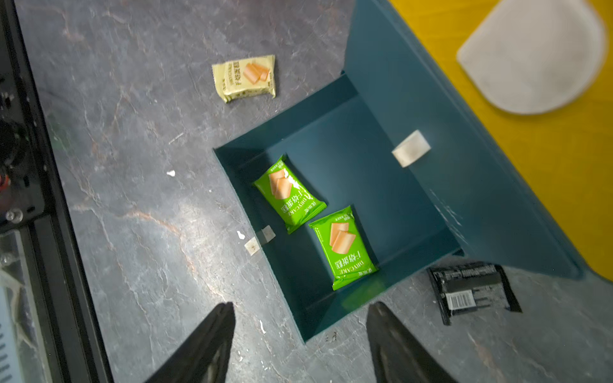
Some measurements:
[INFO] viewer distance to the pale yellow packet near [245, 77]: 27.0 centimetres.
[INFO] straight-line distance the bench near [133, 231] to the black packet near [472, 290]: 39.0 centimetres.
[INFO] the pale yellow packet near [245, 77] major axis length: 7.8 centimetres.
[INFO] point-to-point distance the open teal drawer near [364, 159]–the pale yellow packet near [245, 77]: 17.6 centimetres.
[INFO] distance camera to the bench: 26.4 centimetres.
